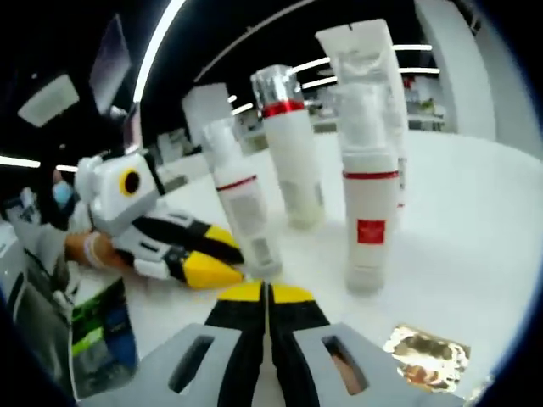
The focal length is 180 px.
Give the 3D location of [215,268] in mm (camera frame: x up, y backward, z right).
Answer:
(-52, -137, -43)

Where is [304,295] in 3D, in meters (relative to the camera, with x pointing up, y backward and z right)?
(-0.050, -0.089, 0.019)

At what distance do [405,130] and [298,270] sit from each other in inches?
5.57

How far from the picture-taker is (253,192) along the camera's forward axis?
0.119 m

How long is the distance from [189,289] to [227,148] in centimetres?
13.3

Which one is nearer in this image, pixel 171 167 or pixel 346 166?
pixel 346 166

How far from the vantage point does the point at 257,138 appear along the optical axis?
3.501 meters

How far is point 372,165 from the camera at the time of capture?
67 millimetres

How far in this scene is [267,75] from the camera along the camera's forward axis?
0.436 ft

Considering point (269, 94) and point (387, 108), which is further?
point (269, 94)

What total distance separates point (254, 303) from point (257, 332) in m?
0.020

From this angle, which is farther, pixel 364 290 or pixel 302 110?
pixel 302 110

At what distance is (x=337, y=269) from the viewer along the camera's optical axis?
13.0 cm

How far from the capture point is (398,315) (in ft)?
0.247

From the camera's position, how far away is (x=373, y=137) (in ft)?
0.212

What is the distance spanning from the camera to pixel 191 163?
6.582 feet

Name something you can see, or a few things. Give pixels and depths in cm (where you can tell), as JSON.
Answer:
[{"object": "green-and-blue packet", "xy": [100, 339]}, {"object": "pump bottle", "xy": [242, 213], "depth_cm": 12.1}, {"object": "gold foil sachet", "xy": [425, 357]}, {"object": "tall bottle", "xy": [289, 153], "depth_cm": 16.0}, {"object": "tube", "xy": [360, 77], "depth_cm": 9.3}]

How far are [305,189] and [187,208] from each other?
0.288 metres
